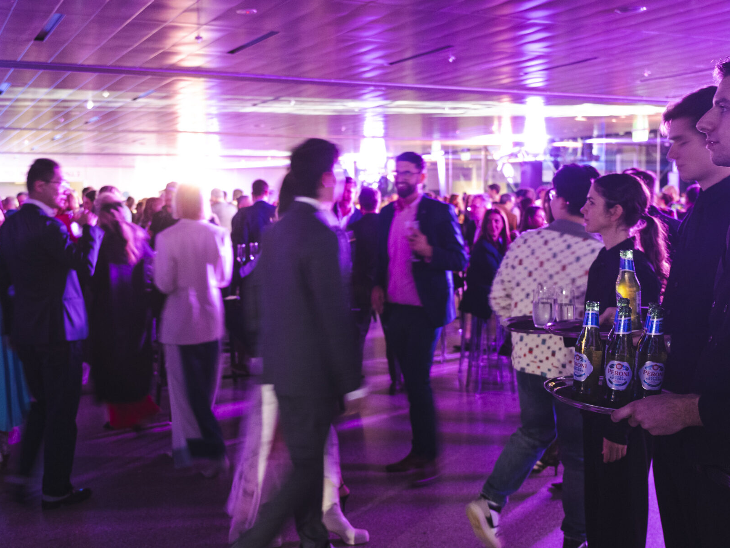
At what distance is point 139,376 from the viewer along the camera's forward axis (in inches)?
184

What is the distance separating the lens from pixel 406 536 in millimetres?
3319

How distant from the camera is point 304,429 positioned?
2.63 metres

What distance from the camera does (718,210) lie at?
6.12ft

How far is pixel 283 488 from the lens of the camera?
267 centimetres

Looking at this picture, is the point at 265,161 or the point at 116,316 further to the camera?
the point at 265,161

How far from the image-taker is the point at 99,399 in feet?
15.4

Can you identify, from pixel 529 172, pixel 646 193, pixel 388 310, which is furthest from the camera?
pixel 529 172

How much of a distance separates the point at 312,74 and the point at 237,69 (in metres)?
1.17

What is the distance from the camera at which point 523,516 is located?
3.59 meters

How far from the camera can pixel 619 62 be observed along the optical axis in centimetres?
1012

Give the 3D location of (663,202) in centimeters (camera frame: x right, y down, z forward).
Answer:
(390, -95, 974)

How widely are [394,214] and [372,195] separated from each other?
4.54 ft

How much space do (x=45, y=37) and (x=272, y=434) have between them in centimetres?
653

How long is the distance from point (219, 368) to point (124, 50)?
5782 millimetres

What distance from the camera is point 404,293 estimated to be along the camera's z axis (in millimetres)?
4042

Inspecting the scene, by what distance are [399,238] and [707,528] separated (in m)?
2.69

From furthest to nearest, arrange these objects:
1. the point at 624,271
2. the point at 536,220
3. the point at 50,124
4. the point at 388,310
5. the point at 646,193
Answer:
1. the point at 50,124
2. the point at 536,220
3. the point at 388,310
4. the point at 646,193
5. the point at 624,271

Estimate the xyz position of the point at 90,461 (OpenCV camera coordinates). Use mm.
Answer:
(-1656, 1124, 4257)

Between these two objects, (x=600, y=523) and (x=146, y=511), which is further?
(x=146, y=511)

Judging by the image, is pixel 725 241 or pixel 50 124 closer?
pixel 725 241

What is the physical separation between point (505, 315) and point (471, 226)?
5.80 m

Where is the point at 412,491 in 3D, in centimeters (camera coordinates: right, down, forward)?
(24, 114, 386)
